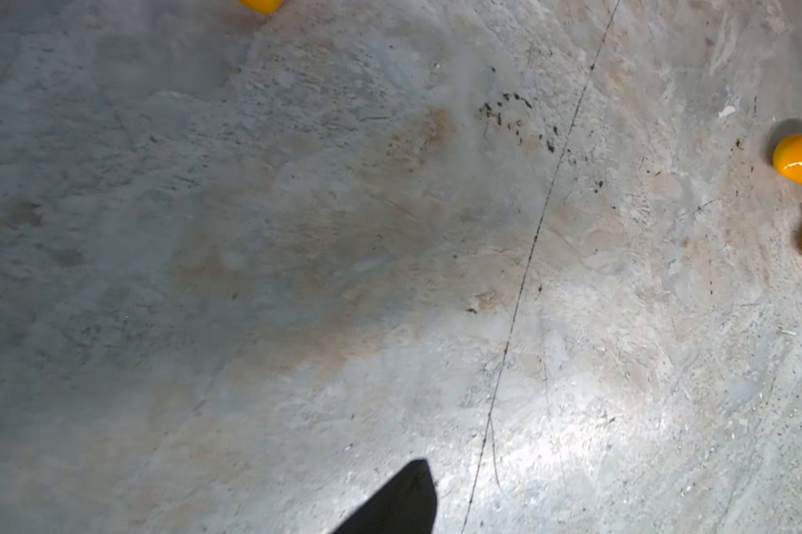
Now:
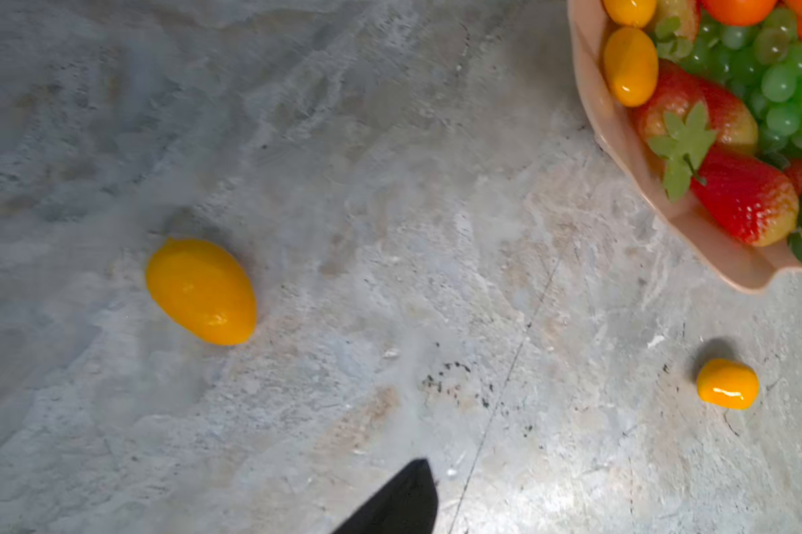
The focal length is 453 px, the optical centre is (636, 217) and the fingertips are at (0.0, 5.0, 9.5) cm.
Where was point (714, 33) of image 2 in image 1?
out of view
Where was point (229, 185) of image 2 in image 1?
out of view
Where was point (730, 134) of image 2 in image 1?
out of view
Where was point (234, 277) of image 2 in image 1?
out of view
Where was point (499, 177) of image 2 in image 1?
out of view
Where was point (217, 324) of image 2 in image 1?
out of view
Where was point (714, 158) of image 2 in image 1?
out of view
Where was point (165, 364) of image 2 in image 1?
[178, 33]
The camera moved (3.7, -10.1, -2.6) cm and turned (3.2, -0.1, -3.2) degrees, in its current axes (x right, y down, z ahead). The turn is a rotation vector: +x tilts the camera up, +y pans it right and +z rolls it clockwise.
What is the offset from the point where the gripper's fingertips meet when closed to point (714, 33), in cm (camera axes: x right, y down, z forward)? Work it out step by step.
Same point in image 1: out of view, so can't triangulate
Depth by eye ≈ 25.8 cm
Right of the camera ≈ 4.4 cm
Down from the camera ≈ -9.8 cm
From the fingertips = (right, down, depth) − fingertips = (4.4, -9.8, 25.8) − (0.0, 5.0, 9.5) = (4.4, -14.8, 16.3) cm
Between the fingers? no
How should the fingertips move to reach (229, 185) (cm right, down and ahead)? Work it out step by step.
Same point in image 1: out of view, so can't triangulate
Depth by eye ≈ 17.3 cm
Right of the camera = (x − centre x) × depth / focal length = (229 − 636) × 17.3 / 453 = -15.5 cm
Down from the camera = (y − centre y) × depth / focal length = (185 − 217) × 17.3 / 453 = -1.2 cm
From the fingertips = (right, down, depth) − fingertips = (-15.5, -1.2, 17.3) − (0.0, 5.0, 9.5) = (-15.5, -6.2, 7.8) cm
Between the fingers? no
